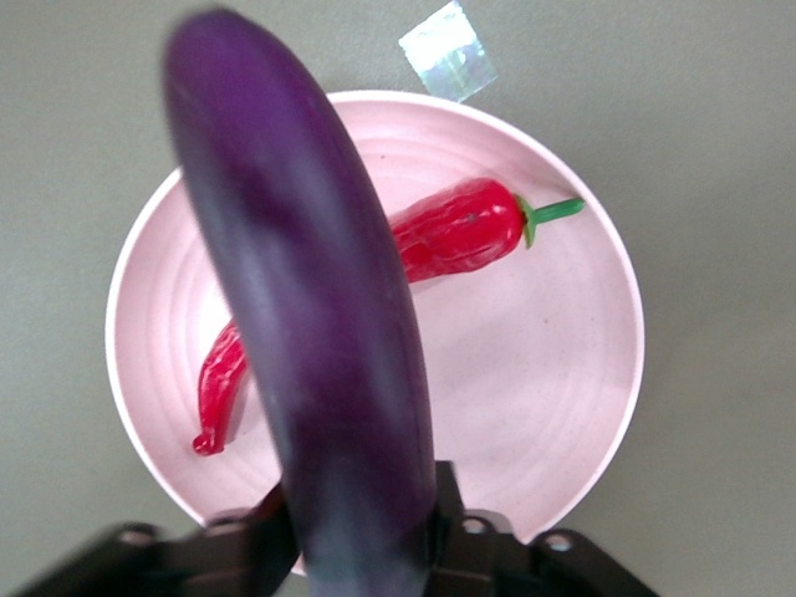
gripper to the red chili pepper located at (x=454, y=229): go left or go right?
right
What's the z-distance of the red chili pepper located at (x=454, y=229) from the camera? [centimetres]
approx. 16.1 cm
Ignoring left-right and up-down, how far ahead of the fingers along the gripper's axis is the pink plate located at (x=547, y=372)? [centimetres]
approx. 3.4 cm
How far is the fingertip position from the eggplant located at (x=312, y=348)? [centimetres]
approx. 8.2 cm
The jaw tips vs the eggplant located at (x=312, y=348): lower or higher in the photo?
lower
